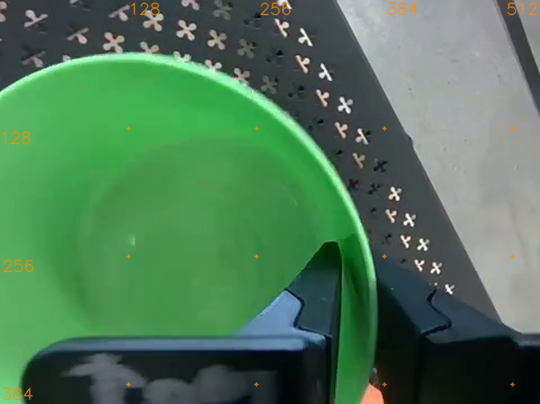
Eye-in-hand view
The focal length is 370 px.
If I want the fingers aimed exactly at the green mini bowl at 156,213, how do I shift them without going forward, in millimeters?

left 71 mm, up 4 mm

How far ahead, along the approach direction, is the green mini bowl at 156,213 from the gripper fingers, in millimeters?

27 mm

